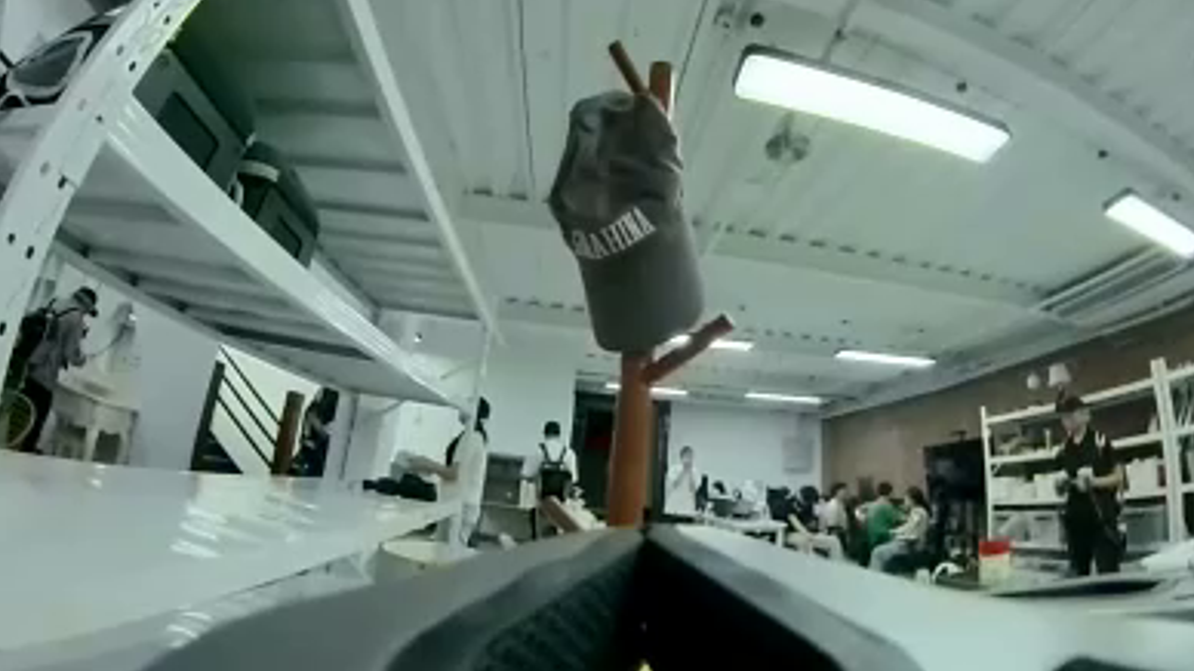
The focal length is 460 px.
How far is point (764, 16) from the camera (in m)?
1.560
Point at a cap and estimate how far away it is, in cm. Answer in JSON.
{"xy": [617, 189], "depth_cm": 38.5}
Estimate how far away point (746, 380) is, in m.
4.867
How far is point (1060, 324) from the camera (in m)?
3.580
